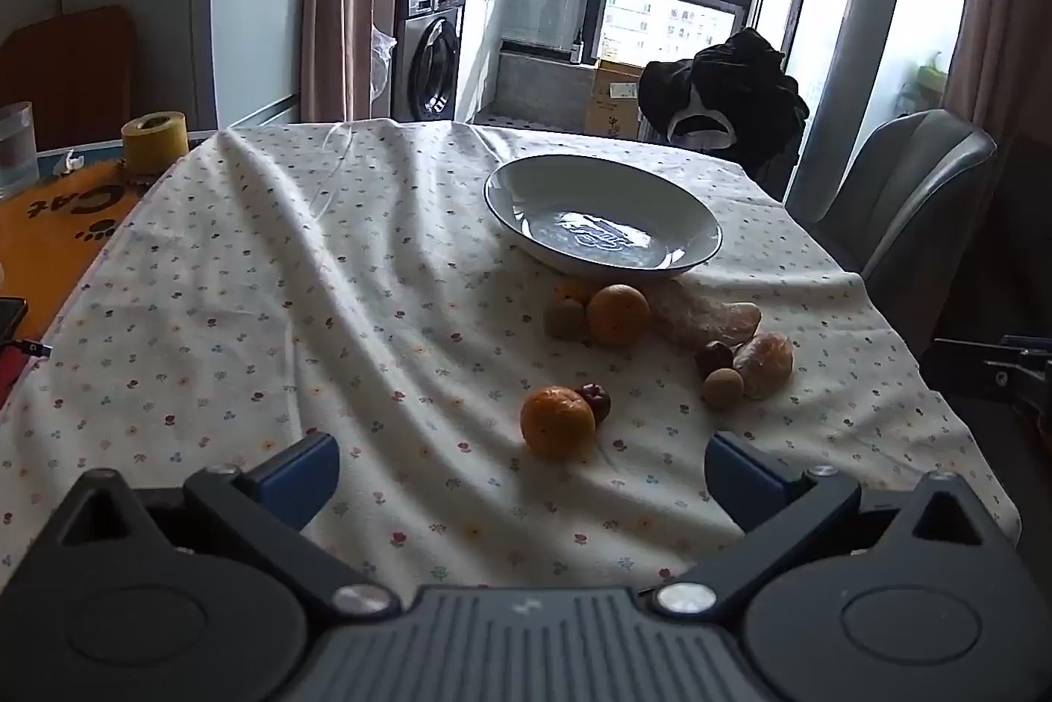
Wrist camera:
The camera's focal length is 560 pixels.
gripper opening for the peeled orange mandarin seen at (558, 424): 4.0 cm
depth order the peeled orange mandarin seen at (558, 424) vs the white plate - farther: The white plate
